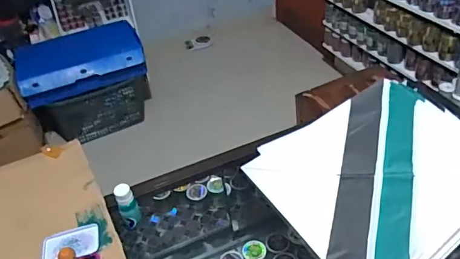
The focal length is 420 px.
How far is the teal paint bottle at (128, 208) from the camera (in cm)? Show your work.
Opposite edges: (119, 183), (135, 226)
Real span ≈ 8.3 cm
Apparent span = √((135 - 119)² + (226 - 183)²) = 46 px
Distance from the camera = focal length · real span / apparent span = 420 · 8.3 / 46 = 75.8 cm
